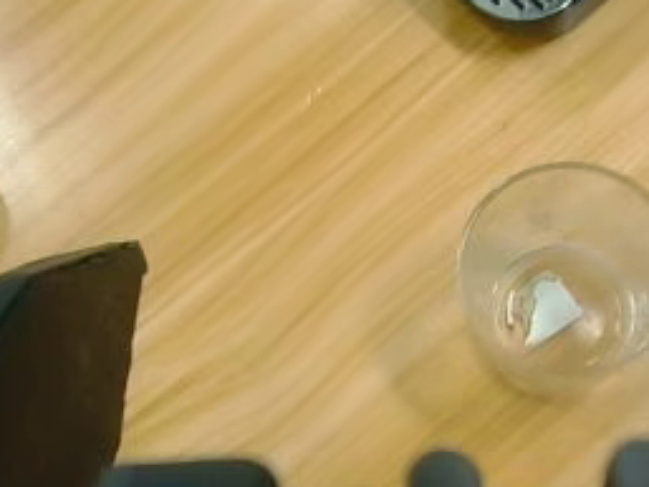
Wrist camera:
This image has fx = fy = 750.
- pixel (51, 334) depth value: 10.0 cm
- depth reading for pixel (205, 8): 39.7 cm
- depth of pixel (571, 268): 30.6 cm
- nearer item, pixel (142, 341) vs pixel (559, 420): pixel (559, 420)
- lens-to-pixel (387, 344) distance: 32.1 cm
- distance from camera to pixel (392, 258): 33.2 cm
